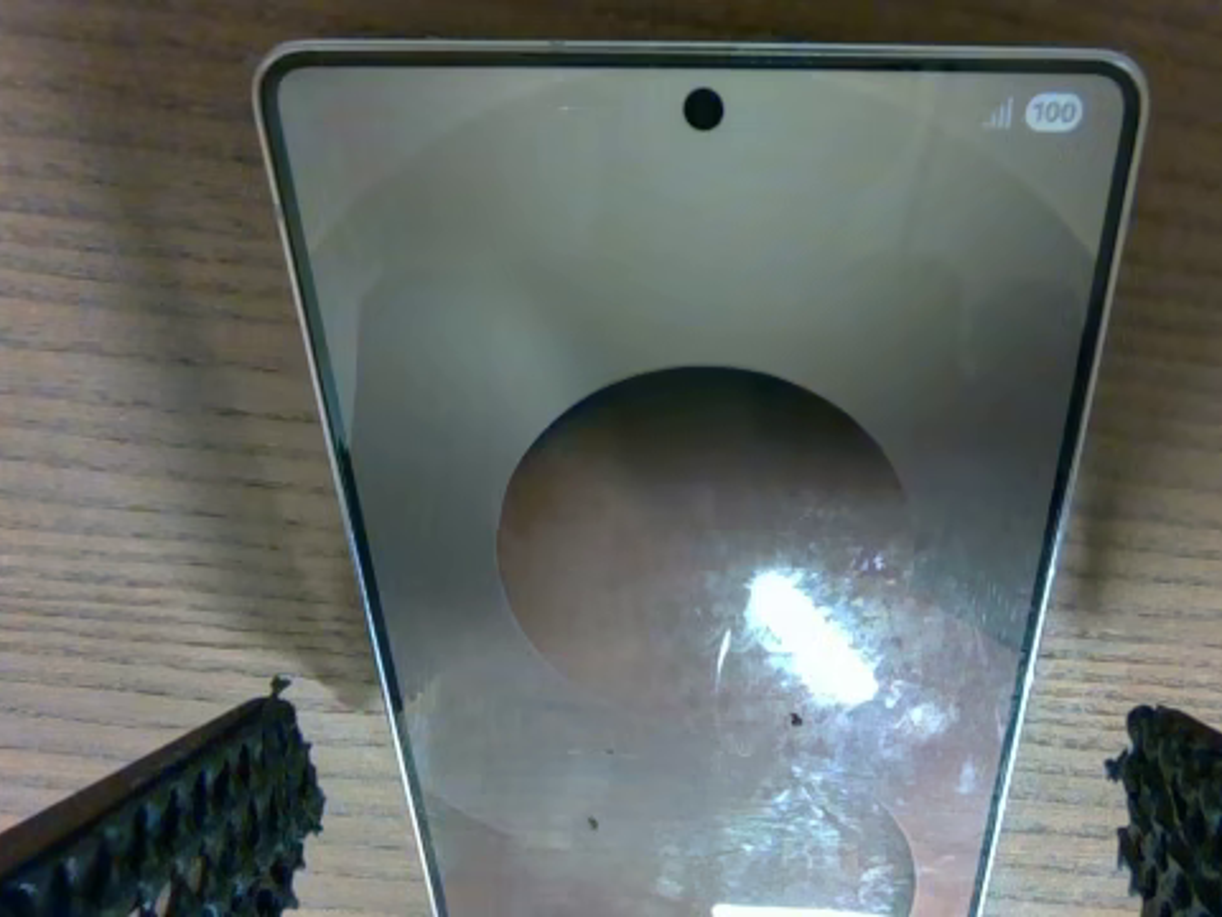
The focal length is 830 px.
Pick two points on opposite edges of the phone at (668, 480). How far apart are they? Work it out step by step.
True size ≈ 7.8 cm
Opposite edges: (338, 477), (1071, 484)
Apparent size = √((1071 - 338)² + (484 - 477)²) = 733 px
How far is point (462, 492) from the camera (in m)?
0.088
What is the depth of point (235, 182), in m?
0.082
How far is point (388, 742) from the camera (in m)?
0.113
